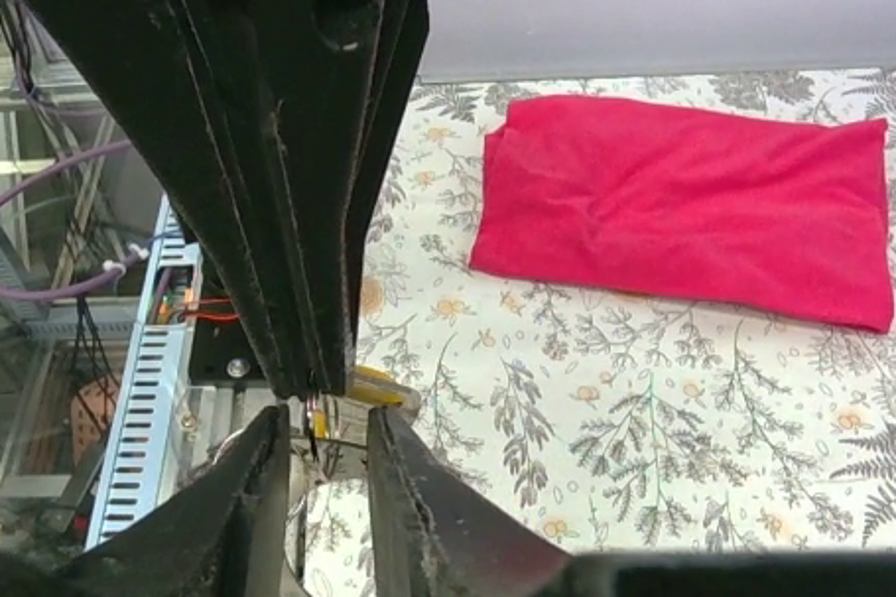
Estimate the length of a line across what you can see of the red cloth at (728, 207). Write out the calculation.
True span ≈ 29.7 cm
Opposite edges: (483, 178), (888, 227)
Span in pixels = √((888 - 483)² + (227 - 178)²) = 408 px
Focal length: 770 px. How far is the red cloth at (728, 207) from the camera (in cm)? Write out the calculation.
Distance = focal length · true span / span in pixels = 770 · 29.7 / 408 = 56.1 cm
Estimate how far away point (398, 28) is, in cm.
13.7
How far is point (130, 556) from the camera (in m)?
0.076
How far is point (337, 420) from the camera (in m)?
0.155
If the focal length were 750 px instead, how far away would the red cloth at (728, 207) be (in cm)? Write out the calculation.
Distance = focal length · true span / span in pixels = 750 · 29.7 / 408 = 54.6 cm
